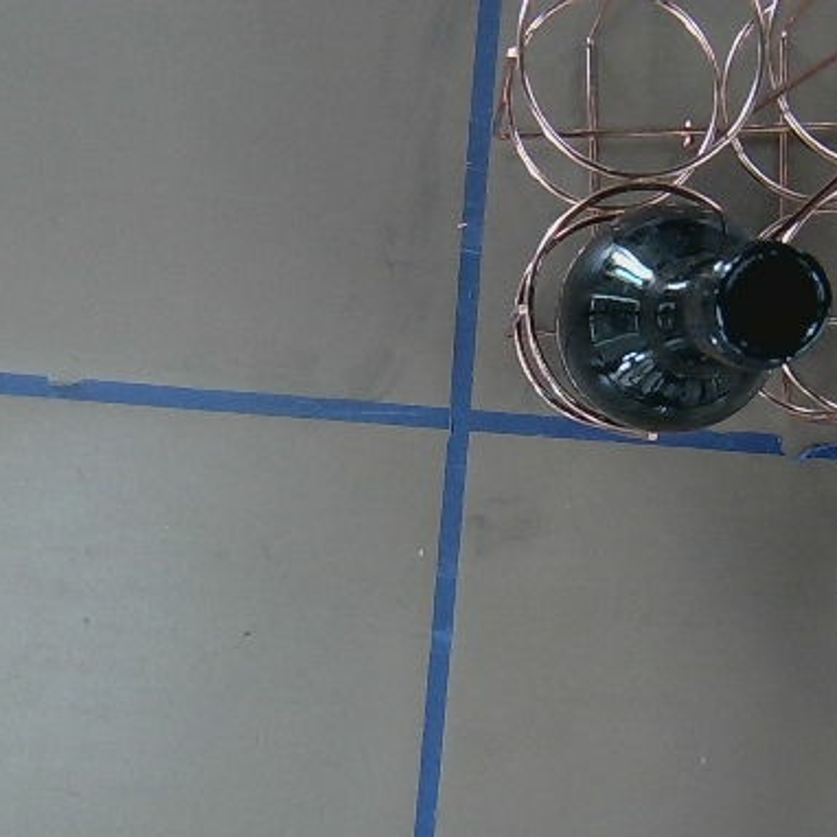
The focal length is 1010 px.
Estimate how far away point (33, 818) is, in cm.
49.0
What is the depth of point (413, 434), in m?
0.474
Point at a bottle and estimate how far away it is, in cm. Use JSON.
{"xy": [695, 318], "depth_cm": 23.9}
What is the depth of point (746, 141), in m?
0.464
